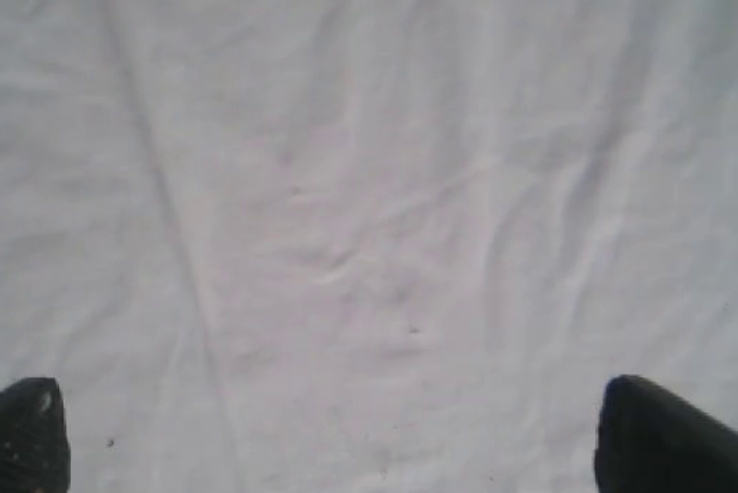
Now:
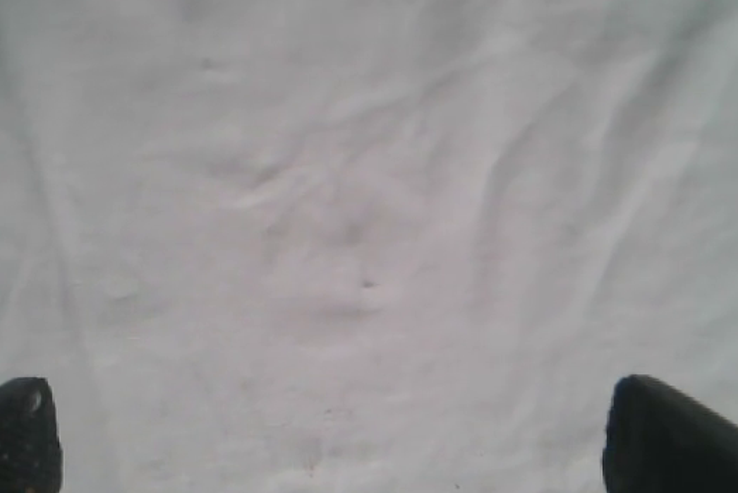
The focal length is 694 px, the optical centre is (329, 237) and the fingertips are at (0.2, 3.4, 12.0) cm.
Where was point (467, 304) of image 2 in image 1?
[483, 339]
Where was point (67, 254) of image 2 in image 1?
[208, 326]
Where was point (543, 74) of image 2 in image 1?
[516, 179]
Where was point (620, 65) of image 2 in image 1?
[564, 169]
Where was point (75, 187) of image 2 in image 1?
[213, 278]
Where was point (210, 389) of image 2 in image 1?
[309, 416]
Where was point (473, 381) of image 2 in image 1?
[494, 396]
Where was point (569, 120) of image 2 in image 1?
[536, 208]
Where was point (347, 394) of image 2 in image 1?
[407, 413]
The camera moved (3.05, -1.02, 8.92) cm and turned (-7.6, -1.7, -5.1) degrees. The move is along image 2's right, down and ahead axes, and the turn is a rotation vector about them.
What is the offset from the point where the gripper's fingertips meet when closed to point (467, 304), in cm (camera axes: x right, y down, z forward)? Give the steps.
Same point in image 1: (483, 339)
Lens distortion: small
Without the rotation = (483, 339) rotated by (7.6, 1.7, 5.1) degrees = (497, 261)
Shift in y = 261 - 304 = -43 px
Pixels from centre = 261 - 237 = 24 px
Depth = (focal length · move down - pixels from centre · move ahead) / shift = (694 · (-1.02) - 24 · 8.92) / (-43) = (-707.88 - 214.08) / (-43) = -921.96 / (-43) = 21.4 cm
Right of the camera = (x - centre x) · depth / focal length = (467 - 329) · 21.4 / 694 = 4.3 cm
Down from the camera = (y - centre y) · depth / focal length = (304 - 237) · 21.4 / 694 = 2.1 cm
Offset = (right, down, depth) - fingertips = (4.3, 2.1, 21.4) - (0.2, 3.4, 12.0) = (4.1, -1.3, 9.4) cm
Between the fingers? no
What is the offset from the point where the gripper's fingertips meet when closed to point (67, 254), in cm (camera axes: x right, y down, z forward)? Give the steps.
Same point in image 1: (208, 326)
Lens distortion: small
Without the rotation = (208, 326) rotated by (7.6, 1.7, 5.1) degrees = (227, 223)
Shift in x = 227 - 67 = 160 px
Pixels from centre = 227 - 329 = -102 px
Depth = (focal length · move right - pixels from centre · move ahead) / shift = (694 · 3.05 - (-102) · 8.92) / 160 = (2116.7 - (-909.84)) / 160 = 3026.54 / 160 = 18.9 cm
Right of the camera = (x - centre x) · depth / focal length = (67 - 329) · 18.9 / 694 = -7.1 cm
Down from the camera = (y - centre y) · depth / focal length = (254 - 237) · 18.9 / 694 = 0.5 cm
Offset = (right, down, depth) - fingertips = (-7.1, 0.5, 18.9) - (0.2, 3.4, 12.0) = (-7.3, -2.9, 6.9) cm
Between the fingers? no
